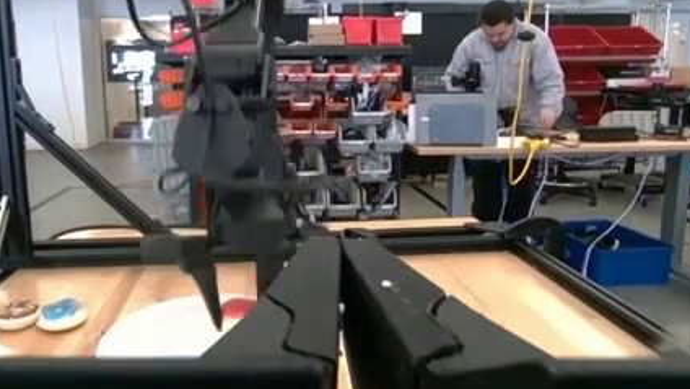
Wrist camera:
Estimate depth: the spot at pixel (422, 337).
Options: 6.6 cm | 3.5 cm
6.6 cm

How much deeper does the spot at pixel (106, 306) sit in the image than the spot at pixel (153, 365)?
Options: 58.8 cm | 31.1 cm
58.8 cm

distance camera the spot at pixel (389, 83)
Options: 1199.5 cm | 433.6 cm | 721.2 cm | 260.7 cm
260.7 cm

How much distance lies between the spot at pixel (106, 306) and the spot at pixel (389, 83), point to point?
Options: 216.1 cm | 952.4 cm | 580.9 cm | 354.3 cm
216.1 cm

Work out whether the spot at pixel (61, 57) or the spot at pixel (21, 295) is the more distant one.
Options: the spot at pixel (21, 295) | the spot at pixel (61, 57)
the spot at pixel (61, 57)

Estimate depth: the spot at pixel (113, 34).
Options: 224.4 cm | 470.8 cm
470.8 cm

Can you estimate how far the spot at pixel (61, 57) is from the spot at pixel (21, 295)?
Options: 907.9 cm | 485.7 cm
485.7 cm

